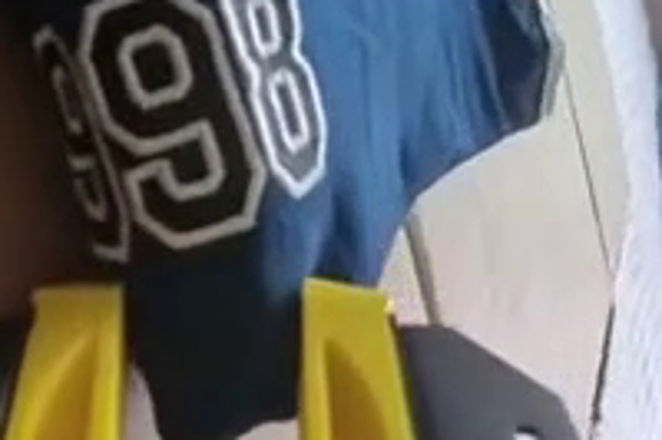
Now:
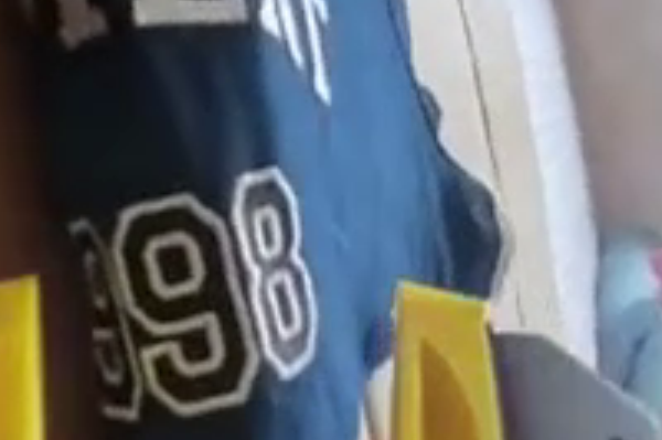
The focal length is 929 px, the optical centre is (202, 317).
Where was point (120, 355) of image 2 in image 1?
[102, 184]
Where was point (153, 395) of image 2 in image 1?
[143, 227]
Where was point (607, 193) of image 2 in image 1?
out of view
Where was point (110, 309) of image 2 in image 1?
[86, 130]
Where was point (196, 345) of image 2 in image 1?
[190, 162]
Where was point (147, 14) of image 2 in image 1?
out of view
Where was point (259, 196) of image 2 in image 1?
out of view
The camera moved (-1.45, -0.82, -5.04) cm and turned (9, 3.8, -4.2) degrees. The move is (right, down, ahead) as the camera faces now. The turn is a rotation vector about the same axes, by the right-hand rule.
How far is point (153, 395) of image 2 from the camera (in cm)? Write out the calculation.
In image 1: (143, 227)
Lens distortion: small
With the camera's turn undone = (143, 227) rotated by (-9, -3.8, 4.2) degrees = (82, 367)
Parallax in x = 82 - 153 = -71 px
Pixels from centre = 82 - 202 = -120 px
Depth = (focal length · move right - pixels from centre · move ahead) / parallax = (929 · (-1.45) - (-120) · (-5.04)) / (-71) = (-1347.05 - 604.8) / (-71) = -1951.85 / (-71) = 27.5 cm
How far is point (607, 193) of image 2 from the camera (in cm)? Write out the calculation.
In image 1: out of view, so can't triangulate
Depth by eye ≈ 272.4 cm
